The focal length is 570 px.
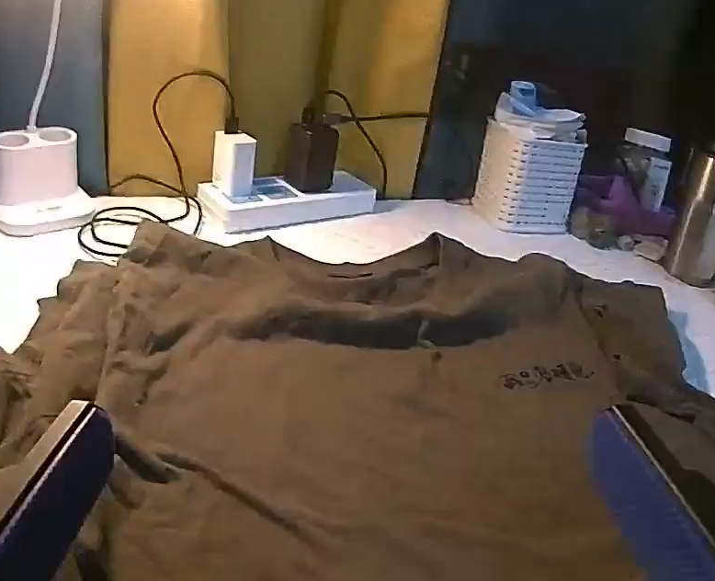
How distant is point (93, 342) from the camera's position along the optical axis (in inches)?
12.46

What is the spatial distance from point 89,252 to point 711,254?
0.624 meters

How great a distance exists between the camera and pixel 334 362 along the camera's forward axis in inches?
14.85

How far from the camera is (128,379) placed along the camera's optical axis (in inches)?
12.04

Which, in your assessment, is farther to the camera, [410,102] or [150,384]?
[410,102]

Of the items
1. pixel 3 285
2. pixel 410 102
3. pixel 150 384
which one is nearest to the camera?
pixel 150 384

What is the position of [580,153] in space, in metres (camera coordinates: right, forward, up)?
(0.257, 0.601, 0.154)

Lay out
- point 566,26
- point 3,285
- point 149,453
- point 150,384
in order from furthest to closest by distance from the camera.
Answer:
1. point 566,26
2. point 3,285
3. point 150,384
4. point 149,453

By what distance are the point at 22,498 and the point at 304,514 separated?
206 millimetres

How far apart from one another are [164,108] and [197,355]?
0.946 ft

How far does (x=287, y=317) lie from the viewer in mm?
395

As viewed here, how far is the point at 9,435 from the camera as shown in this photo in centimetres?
24.5

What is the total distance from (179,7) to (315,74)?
0.176 metres

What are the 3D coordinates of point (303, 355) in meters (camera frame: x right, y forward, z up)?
(-0.036, 0.378, -0.044)

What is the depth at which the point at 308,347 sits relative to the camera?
1.272 ft

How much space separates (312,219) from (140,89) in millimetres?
222

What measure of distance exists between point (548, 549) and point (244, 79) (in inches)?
19.28

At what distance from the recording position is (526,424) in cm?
34.8

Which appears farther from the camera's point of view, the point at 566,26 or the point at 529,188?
the point at 566,26

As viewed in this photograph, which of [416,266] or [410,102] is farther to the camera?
[410,102]

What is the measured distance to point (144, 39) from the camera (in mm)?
471

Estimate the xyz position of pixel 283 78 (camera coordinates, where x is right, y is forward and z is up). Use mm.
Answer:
(-78, 558, 221)

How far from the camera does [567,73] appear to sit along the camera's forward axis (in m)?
0.775
